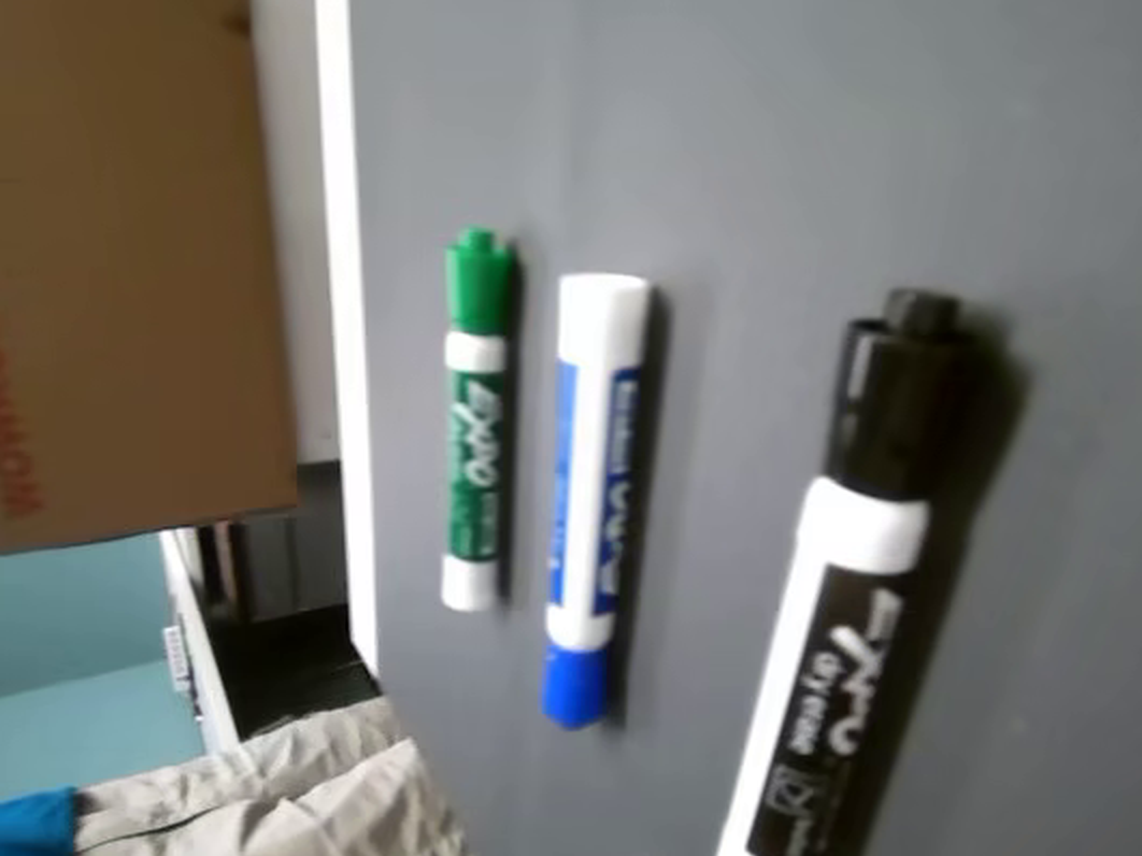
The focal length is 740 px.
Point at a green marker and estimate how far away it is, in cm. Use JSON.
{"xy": [478, 265], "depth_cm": 19.9}
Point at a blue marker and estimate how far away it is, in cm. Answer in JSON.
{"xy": [603, 308], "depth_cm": 15.2}
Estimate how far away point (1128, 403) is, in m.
0.09
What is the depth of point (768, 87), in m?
0.12
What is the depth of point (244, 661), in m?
2.14
